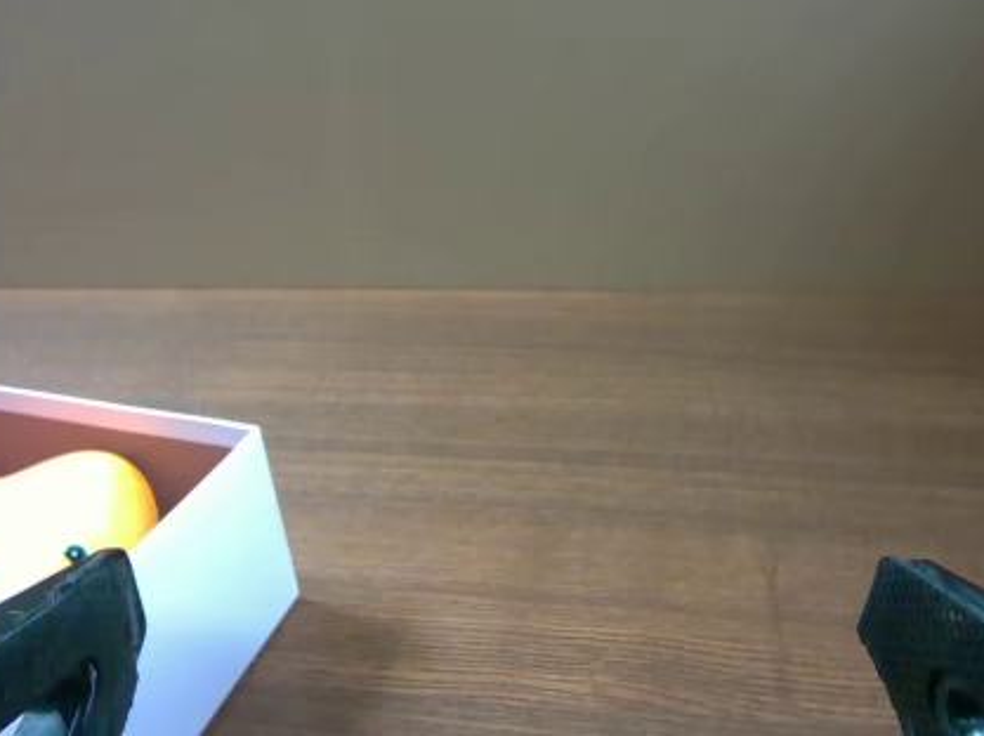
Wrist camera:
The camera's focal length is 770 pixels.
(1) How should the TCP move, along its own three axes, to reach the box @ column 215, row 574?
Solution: left by 116 mm / down by 135 mm / forward by 143 mm
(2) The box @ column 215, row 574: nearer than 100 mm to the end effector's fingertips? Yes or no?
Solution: no
